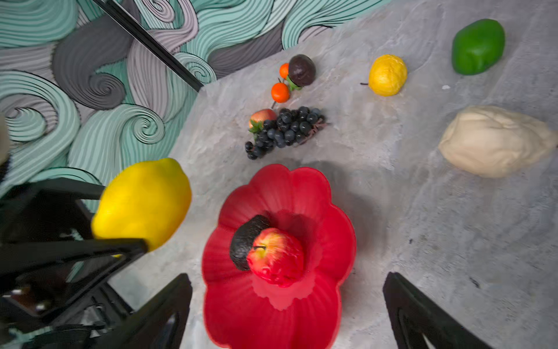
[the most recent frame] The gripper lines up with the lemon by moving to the left.
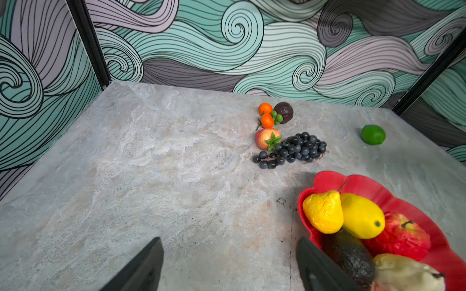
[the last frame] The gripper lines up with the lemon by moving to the right.
